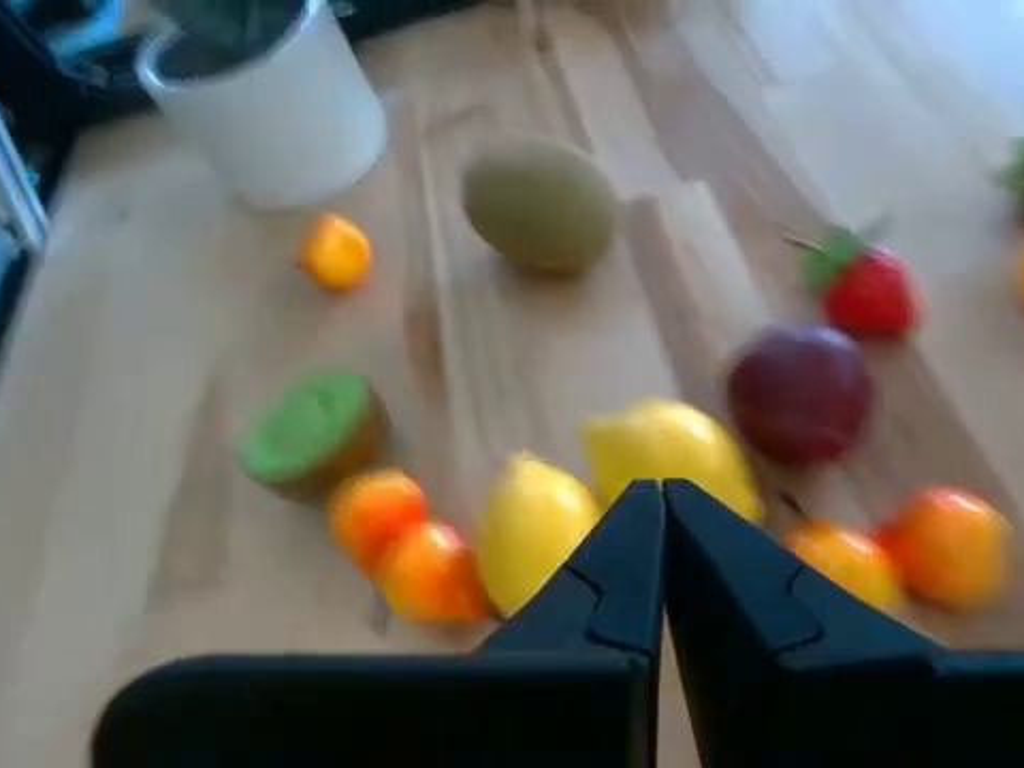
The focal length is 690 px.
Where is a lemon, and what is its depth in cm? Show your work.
Location: (660, 440)
Endpoints: (585, 446), (746, 465)
Size in the image = sqrt((746 - 585)^2 + (465 - 446)^2) = 162 px
Real size ≈ 5.2 cm
Distance from the camera = focal length * real size / size in the image = 690 * 5.2 / 162 = 22.1 cm
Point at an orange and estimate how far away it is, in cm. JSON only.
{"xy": [839, 553], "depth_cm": 19.1}
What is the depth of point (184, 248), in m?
0.371
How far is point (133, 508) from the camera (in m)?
0.281
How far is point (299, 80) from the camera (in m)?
0.324
